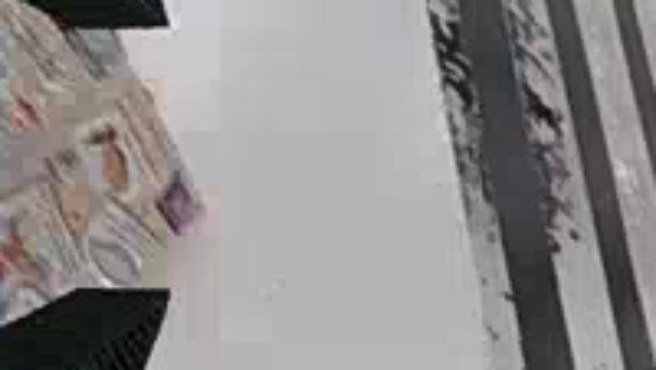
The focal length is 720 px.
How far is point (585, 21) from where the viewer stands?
3147 millimetres

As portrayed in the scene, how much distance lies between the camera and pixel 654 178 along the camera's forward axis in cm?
334.1

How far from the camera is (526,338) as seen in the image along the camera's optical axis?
2.113 metres

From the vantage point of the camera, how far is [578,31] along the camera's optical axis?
3.043 m

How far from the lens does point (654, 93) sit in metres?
3.682

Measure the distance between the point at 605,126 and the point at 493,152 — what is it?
1.065 meters

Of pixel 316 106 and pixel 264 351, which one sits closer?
pixel 264 351

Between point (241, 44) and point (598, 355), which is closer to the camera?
point (241, 44)

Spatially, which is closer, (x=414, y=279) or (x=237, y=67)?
(x=237, y=67)

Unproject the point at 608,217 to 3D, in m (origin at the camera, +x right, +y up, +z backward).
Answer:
(1.139, -0.134, -2.798)

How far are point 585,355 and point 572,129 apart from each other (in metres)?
0.890

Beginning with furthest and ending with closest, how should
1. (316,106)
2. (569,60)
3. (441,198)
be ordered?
(569,60), (441,198), (316,106)

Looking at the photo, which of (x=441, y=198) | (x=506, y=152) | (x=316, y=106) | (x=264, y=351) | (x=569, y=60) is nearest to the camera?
(x=264, y=351)

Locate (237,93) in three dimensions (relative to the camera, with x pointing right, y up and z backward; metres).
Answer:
(-0.055, 0.058, -0.453)

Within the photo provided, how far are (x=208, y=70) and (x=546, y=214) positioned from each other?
2127mm

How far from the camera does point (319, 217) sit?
478 mm

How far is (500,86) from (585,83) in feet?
2.629

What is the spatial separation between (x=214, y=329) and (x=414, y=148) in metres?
0.246

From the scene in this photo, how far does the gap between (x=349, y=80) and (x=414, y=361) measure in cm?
21.3

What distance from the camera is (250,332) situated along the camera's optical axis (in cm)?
41.6

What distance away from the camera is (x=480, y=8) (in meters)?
2.403

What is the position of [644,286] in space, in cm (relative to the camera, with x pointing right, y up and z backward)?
(135.0, -43.5, -293.0)

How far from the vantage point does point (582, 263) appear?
252.2 cm
